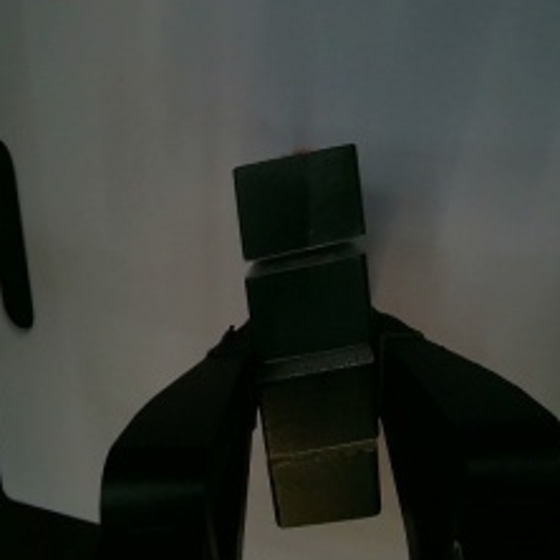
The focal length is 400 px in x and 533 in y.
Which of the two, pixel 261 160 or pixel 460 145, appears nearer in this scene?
pixel 460 145

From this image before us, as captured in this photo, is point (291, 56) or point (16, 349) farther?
point (16, 349)

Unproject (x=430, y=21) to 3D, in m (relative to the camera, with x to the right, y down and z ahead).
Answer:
(0.059, -0.076, 0.152)

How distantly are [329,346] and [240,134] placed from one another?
9.9 cm

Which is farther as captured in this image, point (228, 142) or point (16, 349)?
point (16, 349)

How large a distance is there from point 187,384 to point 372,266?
0.106 meters

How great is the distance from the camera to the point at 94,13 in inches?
7.33

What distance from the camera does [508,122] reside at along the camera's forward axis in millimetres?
153

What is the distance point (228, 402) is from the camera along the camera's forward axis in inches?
3.54

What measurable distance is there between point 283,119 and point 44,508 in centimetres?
25.3

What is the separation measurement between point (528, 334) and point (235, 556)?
14.2 centimetres

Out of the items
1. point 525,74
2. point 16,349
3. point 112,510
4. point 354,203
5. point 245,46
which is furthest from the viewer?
point 16,349

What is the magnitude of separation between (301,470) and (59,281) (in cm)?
17.6

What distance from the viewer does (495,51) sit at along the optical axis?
0.488 ft

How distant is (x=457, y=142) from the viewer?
0.521ft

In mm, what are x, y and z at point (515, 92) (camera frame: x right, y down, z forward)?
(92, -55, 150)

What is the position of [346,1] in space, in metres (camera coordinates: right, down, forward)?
(0.027, -0.084, 0.158)

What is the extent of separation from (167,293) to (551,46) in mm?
187

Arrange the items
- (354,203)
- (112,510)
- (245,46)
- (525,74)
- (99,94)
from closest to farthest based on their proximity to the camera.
1. (112,510)
2. (354,203)
3. (525,74)
4. (245,46)
5. (99,94)

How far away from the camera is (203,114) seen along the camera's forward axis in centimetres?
18.3

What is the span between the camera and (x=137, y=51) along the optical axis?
18.5 centimetres

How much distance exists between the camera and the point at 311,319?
0.363ft

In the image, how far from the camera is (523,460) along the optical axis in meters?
0.069
